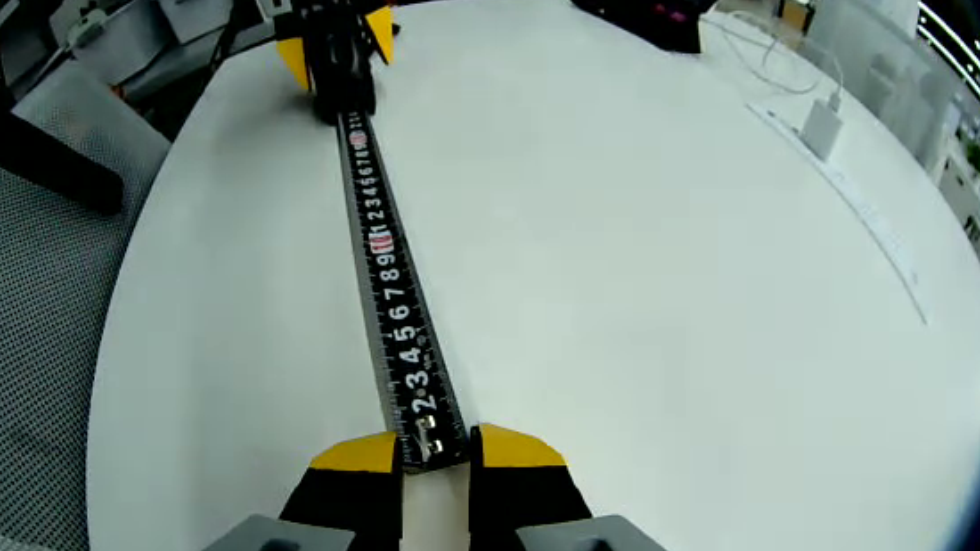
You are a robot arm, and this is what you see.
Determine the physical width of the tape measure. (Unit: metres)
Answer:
0.026 meters
